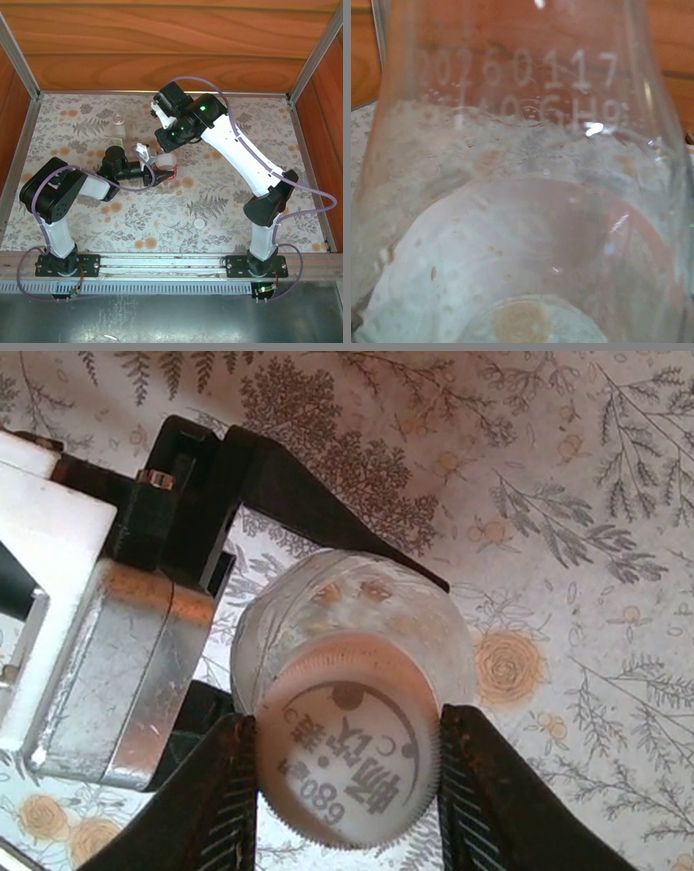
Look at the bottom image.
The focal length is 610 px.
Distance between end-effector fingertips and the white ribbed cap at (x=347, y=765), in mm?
Close to 4 millimeters.

